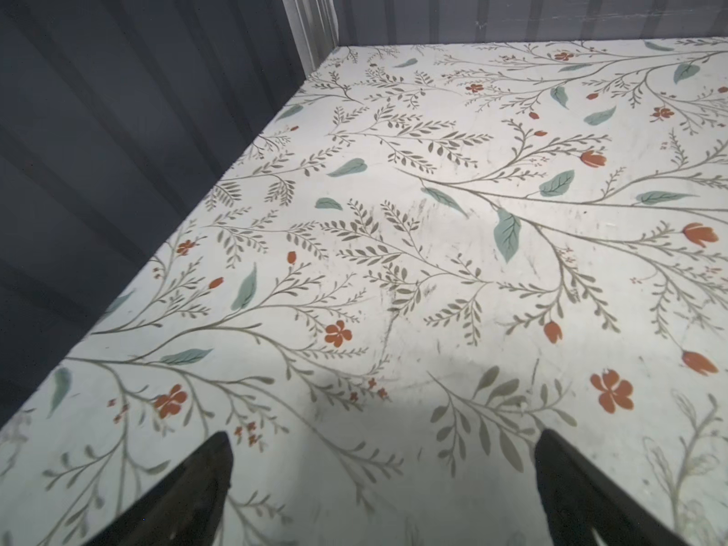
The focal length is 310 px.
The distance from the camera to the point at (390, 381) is 14.6 cm.
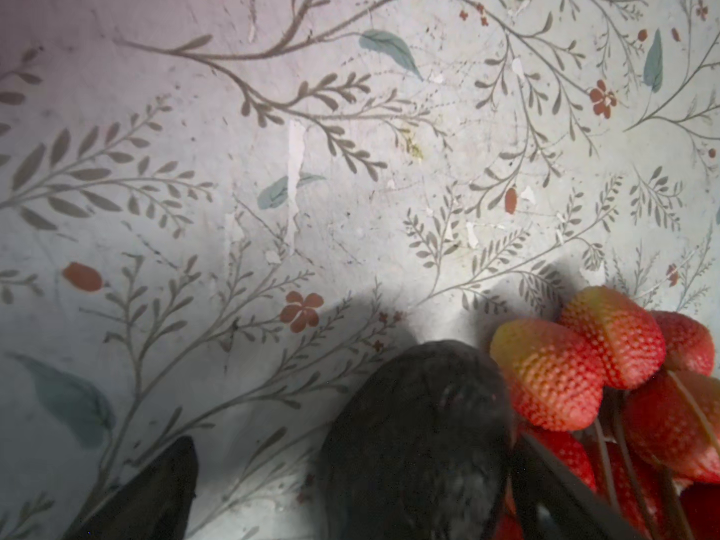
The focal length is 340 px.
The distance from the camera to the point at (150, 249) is 9.7 cm.
